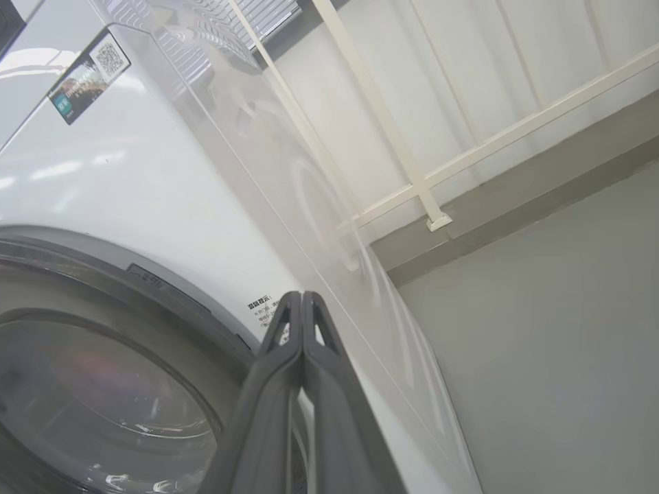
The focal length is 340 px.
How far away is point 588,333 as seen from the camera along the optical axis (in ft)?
2.161

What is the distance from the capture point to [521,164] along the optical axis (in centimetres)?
124.9

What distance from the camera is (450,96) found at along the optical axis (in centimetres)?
110.1

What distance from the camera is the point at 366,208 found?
1254 mm

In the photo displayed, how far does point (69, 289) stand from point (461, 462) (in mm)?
536

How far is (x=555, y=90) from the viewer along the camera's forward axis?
106.6cm

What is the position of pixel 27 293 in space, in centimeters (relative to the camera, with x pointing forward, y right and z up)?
(23.9, -24.1, -3.6)

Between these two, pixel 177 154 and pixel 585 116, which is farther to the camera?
pixel 585 116

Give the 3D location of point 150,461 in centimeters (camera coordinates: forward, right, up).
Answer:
(42.2, -24.9, -30.0)

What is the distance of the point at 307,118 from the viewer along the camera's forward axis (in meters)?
1.135

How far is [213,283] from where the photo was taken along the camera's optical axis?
0.264 meters

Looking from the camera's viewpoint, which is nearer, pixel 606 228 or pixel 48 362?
pixel 48 362

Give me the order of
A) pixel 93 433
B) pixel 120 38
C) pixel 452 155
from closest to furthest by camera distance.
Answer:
pixel 120 38, pixel 93 433, pixel 452 155

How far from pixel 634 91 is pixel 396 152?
74.6cm

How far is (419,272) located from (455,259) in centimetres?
11.5

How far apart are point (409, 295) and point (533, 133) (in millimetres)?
678

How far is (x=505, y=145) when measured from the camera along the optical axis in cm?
111.4

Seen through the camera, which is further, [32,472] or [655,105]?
[655,105]

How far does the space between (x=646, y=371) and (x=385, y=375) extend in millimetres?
488

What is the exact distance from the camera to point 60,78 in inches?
8.36

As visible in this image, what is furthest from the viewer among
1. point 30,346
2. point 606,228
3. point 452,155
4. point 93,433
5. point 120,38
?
point 452,155

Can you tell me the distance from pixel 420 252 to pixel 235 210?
960 mm

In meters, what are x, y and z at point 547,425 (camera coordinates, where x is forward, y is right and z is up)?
(0.554, 0.352, -0.289)
